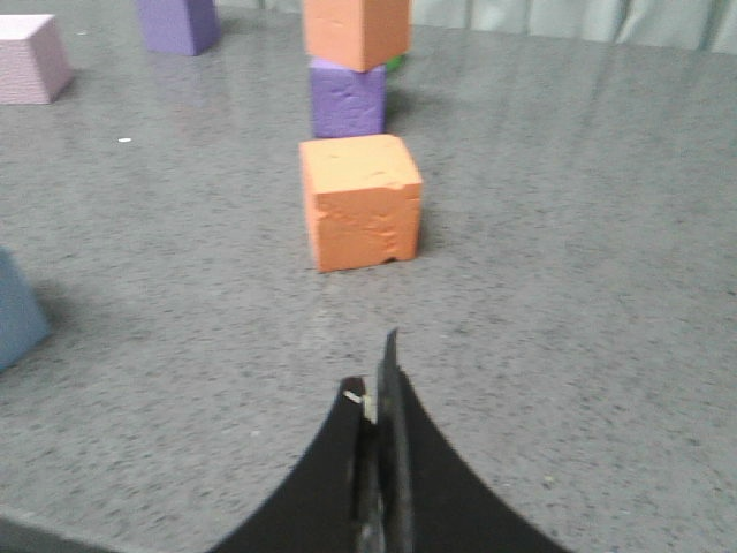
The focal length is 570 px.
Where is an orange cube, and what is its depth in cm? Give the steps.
Location: (359, 35)
Opposite edges: (304, 36), (409, 36)
Size in the image = 409 - 304 = 105 px
True size: about 8.3 cm
Depth = focal length * true size / size in the image = 570 * 8.3 / 105 = 45.1 cm
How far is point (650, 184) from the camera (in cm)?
43.2
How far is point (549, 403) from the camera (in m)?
0.281
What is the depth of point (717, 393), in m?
0.287
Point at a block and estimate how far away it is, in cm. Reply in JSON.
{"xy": [362, 181], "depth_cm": 32.4}
